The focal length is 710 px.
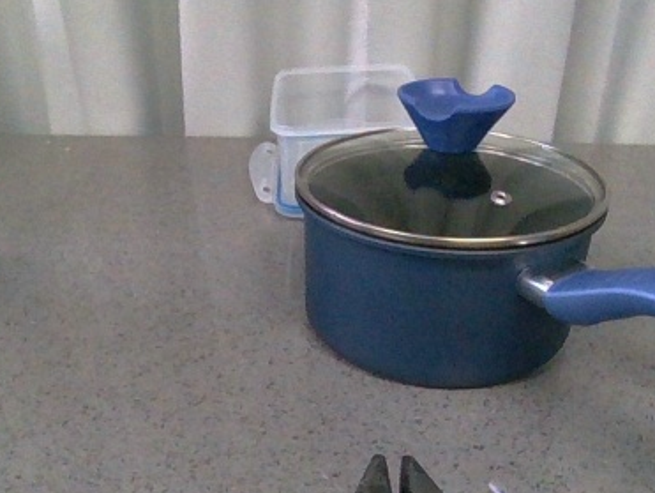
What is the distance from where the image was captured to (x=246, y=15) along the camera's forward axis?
2.339ft

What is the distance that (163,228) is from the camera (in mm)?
548

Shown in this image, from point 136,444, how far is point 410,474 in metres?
0.258

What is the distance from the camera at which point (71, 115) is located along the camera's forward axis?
2.494 ft

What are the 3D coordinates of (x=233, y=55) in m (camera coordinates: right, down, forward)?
(-0.095, -0.191, 0.730)

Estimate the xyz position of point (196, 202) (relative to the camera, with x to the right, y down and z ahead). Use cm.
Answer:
(-11.0, -3.6, 59.9)

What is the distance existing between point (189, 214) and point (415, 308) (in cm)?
28.6

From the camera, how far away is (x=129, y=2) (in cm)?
71.8

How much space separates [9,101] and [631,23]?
0.653 m

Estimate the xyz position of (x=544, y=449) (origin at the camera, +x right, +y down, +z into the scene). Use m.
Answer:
(0.102, 0.095, 0.322)

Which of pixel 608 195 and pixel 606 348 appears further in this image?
pixel 606 348

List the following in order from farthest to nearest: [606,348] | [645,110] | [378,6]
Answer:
[645,110] > [378,6] > [606,348]

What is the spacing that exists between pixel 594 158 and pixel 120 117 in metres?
0.489

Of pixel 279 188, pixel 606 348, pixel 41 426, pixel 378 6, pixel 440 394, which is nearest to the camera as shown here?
pixel 41 426

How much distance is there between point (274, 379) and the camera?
37.1cm

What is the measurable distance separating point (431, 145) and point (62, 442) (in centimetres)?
23.7

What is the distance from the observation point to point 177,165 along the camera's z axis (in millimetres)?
688

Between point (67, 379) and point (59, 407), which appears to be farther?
point (67, 379)

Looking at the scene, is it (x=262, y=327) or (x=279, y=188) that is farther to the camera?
(x=279, y=188)

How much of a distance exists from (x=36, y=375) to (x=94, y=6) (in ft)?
1.506

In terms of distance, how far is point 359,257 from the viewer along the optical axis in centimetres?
34.4

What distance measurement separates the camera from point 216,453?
0.317 m

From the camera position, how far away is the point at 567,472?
308 mm
